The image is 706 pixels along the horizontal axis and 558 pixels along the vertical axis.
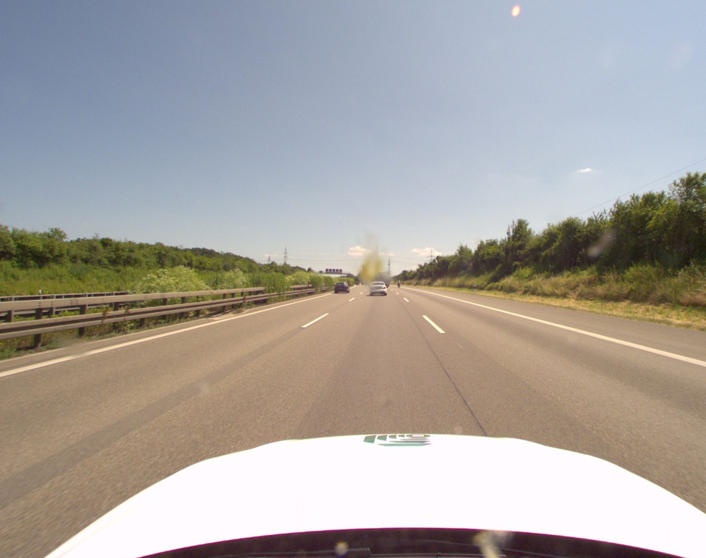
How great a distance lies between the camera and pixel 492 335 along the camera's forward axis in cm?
1071

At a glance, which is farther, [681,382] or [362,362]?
[362,362]

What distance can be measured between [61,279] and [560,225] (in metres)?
48.5

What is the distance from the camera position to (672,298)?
16980 millimetres

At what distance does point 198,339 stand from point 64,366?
3606mm

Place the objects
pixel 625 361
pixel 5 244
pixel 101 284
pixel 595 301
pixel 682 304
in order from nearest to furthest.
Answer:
pixel 625 361, pixel 682 304, pixel 595 301, pixel 5 244, pixel 101 284

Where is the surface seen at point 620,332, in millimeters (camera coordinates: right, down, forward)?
(7613, 1482, 10928)

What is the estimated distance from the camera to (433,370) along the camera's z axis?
22.4ft

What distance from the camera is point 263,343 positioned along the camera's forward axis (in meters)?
10.6

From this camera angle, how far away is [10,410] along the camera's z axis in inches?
217

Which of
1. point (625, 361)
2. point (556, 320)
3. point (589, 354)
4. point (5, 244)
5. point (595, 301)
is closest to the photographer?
point (625, 361)

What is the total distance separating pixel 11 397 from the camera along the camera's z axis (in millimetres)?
6188

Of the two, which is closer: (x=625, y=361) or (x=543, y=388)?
(x=543, y=388)

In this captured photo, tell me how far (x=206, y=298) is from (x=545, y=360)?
1647cm

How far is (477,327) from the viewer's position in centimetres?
1272

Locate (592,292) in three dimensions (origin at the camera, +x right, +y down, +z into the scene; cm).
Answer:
(1494, 85, 2407)

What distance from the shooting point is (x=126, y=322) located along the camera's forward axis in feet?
40.6

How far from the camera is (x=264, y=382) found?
21.0 ft

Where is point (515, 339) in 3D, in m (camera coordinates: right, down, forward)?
(4.14, 1.51, 9.99)

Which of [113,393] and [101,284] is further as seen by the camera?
[101,284]

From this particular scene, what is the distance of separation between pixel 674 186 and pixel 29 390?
27079 millimetres

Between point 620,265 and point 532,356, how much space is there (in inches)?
929

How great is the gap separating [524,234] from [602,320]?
35399 millimetres
